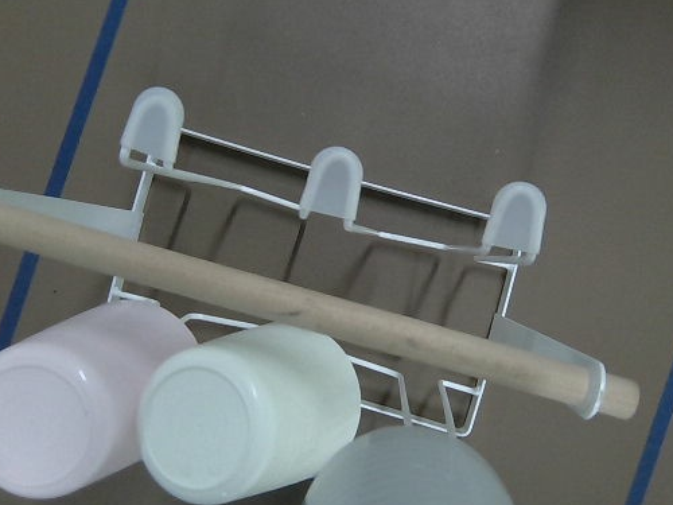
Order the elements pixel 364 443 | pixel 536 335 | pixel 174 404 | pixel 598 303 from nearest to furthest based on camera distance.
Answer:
1. pixel 364 443
2. pixel 174 404
3. pixel 536 335
4. pixel 598 303

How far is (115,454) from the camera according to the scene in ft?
0.764

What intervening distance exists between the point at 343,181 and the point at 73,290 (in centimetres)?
23.6

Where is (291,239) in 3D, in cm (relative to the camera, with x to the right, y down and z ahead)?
(-2.8, -0.8, 38.4)

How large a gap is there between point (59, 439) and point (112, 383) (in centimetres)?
2.6

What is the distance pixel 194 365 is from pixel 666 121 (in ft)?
1.048

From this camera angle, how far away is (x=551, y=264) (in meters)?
0.378

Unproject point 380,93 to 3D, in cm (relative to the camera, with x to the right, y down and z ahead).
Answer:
(2.7, -9.8, 38.3)

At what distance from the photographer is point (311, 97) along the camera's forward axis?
385 mm

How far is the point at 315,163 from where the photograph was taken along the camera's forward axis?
0.227m

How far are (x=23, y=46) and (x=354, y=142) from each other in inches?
8.28

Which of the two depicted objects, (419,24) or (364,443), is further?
(419,24)

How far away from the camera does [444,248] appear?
375 millimetres

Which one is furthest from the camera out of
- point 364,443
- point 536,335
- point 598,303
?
point 598,303

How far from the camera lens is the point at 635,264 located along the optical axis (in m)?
0.376

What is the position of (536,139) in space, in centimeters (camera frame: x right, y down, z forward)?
(12.3, -7.0, 37.9)

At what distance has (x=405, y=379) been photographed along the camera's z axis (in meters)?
0.381

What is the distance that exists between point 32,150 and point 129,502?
22.4 centimetres

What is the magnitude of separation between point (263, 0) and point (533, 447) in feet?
1.054

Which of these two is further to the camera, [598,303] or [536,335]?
[598,303]

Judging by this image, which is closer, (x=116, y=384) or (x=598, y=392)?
(x=598, y=392)

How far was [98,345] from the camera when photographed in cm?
24.2

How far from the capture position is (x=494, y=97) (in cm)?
38.0
